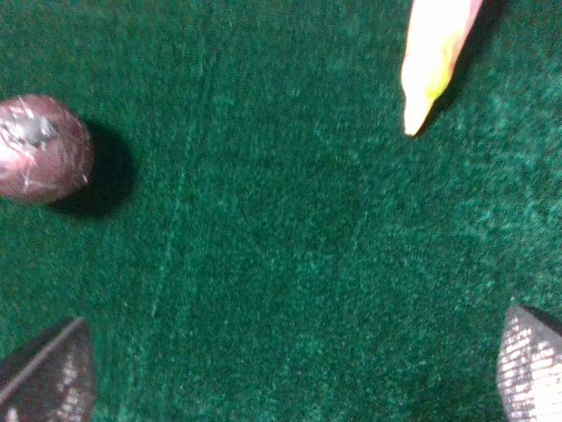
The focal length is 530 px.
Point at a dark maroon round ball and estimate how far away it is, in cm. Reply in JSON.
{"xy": [46, 142], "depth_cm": 27.5}
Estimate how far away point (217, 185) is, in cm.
32.3
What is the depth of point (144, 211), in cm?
32.3
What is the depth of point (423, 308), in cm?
31.5
